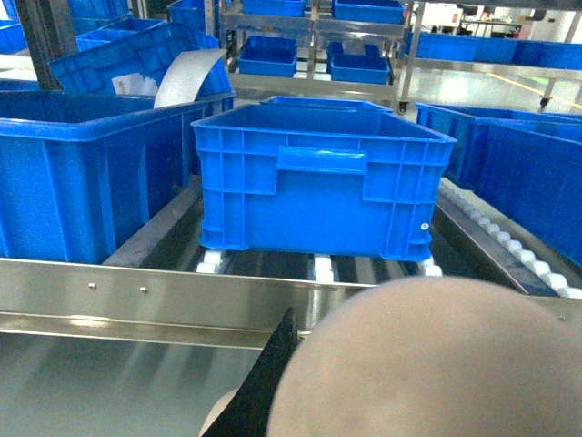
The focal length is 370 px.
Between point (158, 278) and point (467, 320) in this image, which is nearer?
point (467, 320)

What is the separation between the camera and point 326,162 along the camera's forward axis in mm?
427

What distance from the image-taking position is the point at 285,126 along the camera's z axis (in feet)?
2.763

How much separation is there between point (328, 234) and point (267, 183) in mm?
106

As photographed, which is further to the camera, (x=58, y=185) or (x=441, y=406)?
(x=58, y=185)

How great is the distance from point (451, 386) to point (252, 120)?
80.8cm

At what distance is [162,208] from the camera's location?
0.599 metres

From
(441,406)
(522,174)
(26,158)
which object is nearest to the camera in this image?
(441,406)

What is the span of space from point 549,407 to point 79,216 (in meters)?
0.445

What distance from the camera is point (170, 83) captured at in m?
0.777

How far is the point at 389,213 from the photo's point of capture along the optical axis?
18.58 inches

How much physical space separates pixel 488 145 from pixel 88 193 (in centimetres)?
77.0

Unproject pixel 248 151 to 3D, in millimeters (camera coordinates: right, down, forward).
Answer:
(-60, -86, 435)

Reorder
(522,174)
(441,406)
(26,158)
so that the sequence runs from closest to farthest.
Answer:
(441,406) < (26,158) < (522,174)

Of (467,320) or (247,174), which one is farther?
(247,174)

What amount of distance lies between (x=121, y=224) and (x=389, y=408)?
0.477 meters

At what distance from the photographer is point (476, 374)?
0.210ft

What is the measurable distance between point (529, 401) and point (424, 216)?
432 mm

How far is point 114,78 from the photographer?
2.856 ft

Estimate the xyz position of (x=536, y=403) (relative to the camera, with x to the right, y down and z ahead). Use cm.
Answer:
(4.0, 3.0, 6.1)

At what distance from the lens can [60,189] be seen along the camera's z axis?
38.9cm

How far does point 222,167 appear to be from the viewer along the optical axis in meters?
0.443

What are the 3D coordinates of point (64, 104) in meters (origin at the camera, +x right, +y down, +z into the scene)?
(-0.513, -0.262, 0.802)
